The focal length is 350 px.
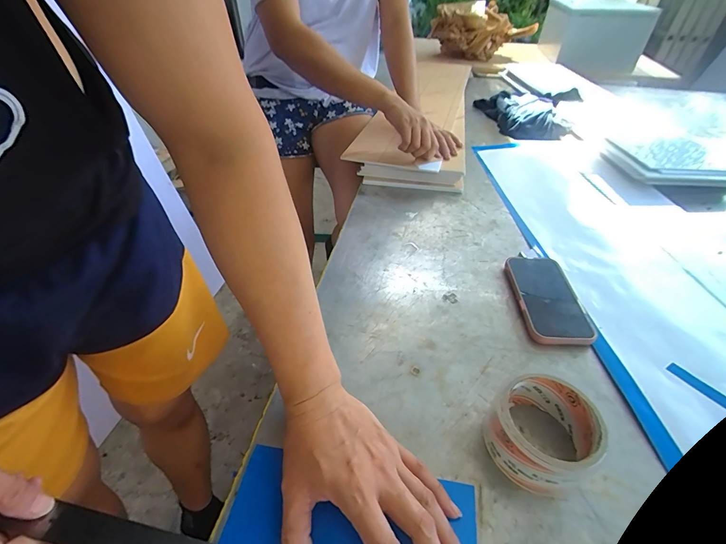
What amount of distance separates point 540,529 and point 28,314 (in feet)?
1.707

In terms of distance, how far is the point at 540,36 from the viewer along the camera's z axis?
166.7 cm

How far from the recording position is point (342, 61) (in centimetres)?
67.5

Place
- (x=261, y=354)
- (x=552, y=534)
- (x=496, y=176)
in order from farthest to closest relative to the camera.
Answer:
(x=261, y=354)
(x=496, y=176)
(x=552, y=534)

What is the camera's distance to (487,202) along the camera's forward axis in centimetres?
67.3

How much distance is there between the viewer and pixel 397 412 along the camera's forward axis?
14.11 inches

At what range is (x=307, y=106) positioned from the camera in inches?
34.59

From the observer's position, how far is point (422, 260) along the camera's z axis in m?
0.539

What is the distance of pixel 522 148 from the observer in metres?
0.853

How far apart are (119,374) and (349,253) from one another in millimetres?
378

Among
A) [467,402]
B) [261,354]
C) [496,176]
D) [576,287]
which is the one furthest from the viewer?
[261,354]

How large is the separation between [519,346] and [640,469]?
0.150 m

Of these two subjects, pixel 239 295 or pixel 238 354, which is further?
pixel 238 354

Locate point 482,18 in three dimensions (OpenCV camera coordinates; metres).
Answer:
(0.466, -0.987, 1.368)

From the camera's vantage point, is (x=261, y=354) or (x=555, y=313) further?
(x=261, y=354)

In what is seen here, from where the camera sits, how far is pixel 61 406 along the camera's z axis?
1.521 feet

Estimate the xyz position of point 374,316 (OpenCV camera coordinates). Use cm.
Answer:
(1.5, 5.8, 45.3)

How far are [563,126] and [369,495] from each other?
0.953 m

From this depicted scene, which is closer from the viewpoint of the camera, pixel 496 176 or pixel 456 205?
pixel 456 205

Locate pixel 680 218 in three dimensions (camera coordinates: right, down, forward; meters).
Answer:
(0.600, -0.100, 0.664)

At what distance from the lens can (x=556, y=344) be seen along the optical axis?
0.415m

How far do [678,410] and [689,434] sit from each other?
2.3cm

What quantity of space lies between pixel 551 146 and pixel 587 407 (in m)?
0.763
